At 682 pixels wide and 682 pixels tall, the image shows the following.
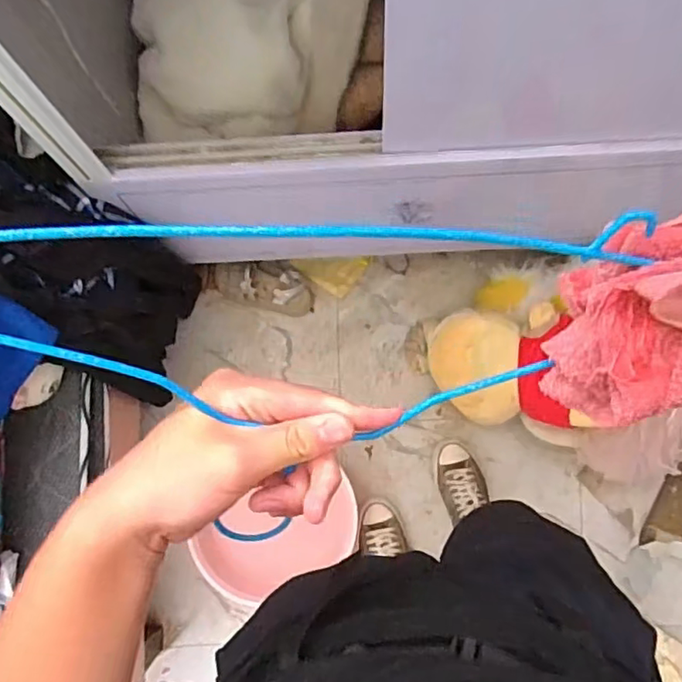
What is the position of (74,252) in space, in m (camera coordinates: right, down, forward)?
(-0.429, -0.140, 0.992)

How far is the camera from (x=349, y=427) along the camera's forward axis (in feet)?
1.084

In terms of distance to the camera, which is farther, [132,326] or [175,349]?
[175,349]

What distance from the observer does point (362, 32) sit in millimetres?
1143

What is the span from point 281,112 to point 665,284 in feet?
3.464

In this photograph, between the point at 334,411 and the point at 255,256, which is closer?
the point at 334,411

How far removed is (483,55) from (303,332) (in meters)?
0.731

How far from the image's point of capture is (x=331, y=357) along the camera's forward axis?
57.45 inches

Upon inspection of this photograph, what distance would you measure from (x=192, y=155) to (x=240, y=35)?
26.1 centimetres

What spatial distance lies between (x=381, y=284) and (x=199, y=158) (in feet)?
1.867

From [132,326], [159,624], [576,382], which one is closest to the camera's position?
[576,382]

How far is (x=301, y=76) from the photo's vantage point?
1189mm

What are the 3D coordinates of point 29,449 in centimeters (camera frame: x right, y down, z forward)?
(-53.0, 18.7, 102.4)

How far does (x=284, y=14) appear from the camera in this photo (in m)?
1.130

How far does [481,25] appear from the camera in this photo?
4.459 feet

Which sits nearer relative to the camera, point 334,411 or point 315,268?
point 334,411

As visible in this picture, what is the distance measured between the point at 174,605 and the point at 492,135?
1299 millimetres

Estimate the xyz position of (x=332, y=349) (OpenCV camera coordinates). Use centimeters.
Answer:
(-2.0, 2.4, 146.0)

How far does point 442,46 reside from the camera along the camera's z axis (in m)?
1.427

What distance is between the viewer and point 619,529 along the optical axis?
133.5 centimetres

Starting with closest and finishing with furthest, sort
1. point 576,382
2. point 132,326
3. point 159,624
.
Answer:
point 576,382 → point 132,326 → point 159,624

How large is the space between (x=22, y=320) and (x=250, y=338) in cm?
60.9

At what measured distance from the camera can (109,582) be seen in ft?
1.031
